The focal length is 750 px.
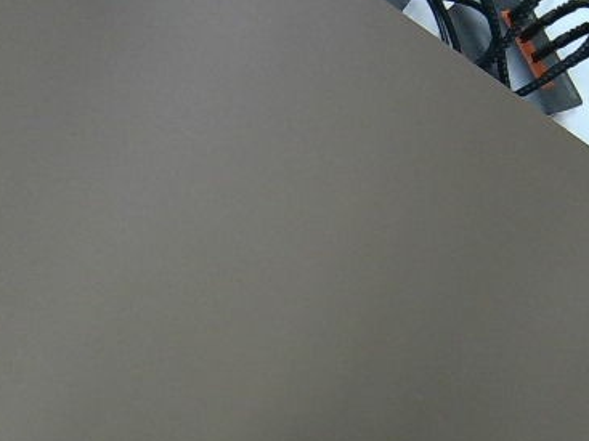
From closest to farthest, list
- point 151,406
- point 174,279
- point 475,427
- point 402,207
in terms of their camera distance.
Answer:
point 151,406 < point 174,279 < point 475,427 < point 402,207

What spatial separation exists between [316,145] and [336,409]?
123 millimetres

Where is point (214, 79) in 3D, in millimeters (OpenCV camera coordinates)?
(-36, -63, 343)

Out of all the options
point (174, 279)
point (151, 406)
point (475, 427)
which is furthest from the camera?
point (475, 427)

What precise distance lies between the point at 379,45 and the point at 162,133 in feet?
0.411

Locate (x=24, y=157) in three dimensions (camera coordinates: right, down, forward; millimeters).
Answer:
(-107, -25, 298)

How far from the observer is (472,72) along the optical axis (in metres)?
0.401

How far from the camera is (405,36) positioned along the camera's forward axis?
1.283 feet

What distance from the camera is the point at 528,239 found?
0.383 meters

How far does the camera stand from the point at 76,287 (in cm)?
28.8

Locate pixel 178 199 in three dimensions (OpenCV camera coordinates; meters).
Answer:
(-0.049, -0.009, 0.318)

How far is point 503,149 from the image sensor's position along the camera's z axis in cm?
39.4

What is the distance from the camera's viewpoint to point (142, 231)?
0.307 m

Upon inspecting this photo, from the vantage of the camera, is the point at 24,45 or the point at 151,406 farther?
the point at 24,45

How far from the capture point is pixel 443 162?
1.237ft

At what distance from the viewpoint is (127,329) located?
0.290 m

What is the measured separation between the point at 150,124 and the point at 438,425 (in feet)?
0.600

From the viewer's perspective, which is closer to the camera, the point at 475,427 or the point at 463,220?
the point at 475,427

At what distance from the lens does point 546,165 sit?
0.401m

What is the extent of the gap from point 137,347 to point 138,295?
0.021 metres

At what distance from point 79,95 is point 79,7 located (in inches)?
1.63

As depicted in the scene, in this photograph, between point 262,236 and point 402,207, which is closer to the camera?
point 262,236
